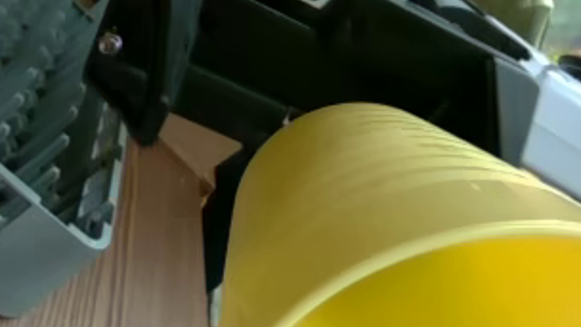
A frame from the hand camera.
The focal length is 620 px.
Input: Checking: how far is the spot at <113, 144> from my camera right now?
A. 10.2 centimeters
B. 57.6 centimeters
C. 32.4 centimeters
D. 18.2 centimeters
Output: B
Input: If I'm looking through this camera, how far away is the spot at <484, 21>?
A. 16.2 centimeters
B. 31.9 centimeters
C. 122.8 centimeters
D. 62.6 centimeters
Output: B
Input: Tell me the distance from the viewpoint to the spot at <188, 150>.
A. 47.6 centimeters
B. 98.0 centimeters
Output: B
Input: What's the extra depth of the spot at <21, 249> beyond the spot at <503, 35>?
A. 11.4 centimeters
B. 7.0 centimeters
Output: A
Input: More than 10 centimeters between the camera and the spot at <526, 88>?
A. Yes
B. No
Output: A
Input: Check whether the distance from the camera to the spot at <560, 79> is below 72 centimeters.
A. Yes
B. No
Output: A
